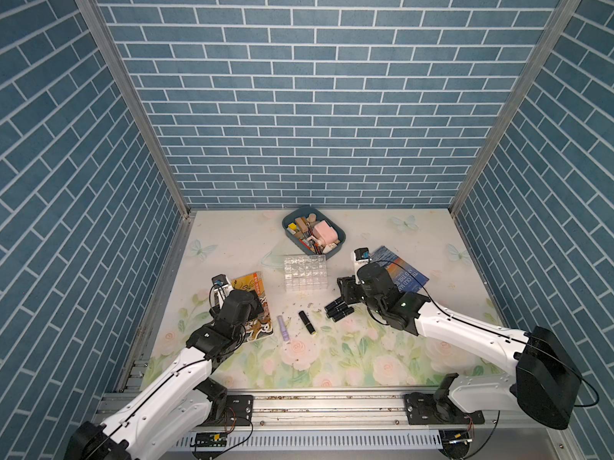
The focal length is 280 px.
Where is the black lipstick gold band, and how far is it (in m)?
(311, 328), 0.893 m
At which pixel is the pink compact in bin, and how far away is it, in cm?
(322, 230), 106.8 cm
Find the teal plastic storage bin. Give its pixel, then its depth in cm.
(310, 229), 111.8 cm
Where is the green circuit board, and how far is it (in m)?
(207, 437), 0.725 m
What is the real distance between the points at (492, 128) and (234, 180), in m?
0.972
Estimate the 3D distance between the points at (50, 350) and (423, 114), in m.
1.190
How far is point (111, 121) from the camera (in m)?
0.815
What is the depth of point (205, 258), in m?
1.074
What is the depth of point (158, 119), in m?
0.951
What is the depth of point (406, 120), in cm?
95.7
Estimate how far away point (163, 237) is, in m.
1.106
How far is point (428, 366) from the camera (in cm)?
83.2
